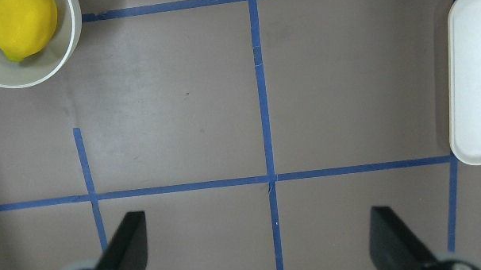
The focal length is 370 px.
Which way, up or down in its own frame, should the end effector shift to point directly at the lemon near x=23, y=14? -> To aim directly at the lemon near x=23, y=14, the end effector must shift, in its own frame, up.
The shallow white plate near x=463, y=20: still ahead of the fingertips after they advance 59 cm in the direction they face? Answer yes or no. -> No
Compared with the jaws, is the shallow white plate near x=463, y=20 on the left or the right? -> Hmm, right.
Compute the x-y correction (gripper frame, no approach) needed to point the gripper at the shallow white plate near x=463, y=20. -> Move the gripper 0.263 m to the right and 0.102 m up.
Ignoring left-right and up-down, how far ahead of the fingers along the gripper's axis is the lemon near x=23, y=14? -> That'd be 0.238 m.
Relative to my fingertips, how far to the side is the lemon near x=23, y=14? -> About 0.228 m to the left, I think.
